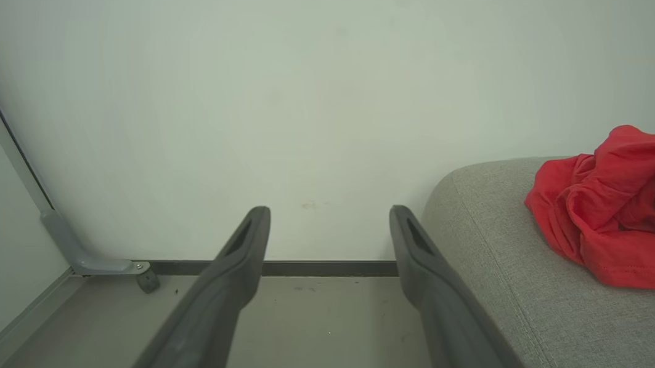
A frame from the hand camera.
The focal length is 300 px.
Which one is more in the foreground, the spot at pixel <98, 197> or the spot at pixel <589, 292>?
spot at pixel <589, 292>
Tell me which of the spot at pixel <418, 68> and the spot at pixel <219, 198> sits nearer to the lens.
spot at pixel <418, 68>
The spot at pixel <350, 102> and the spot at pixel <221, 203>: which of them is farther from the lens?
spot at pixel <221, 203>
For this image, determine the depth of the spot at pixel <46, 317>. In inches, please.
29.0
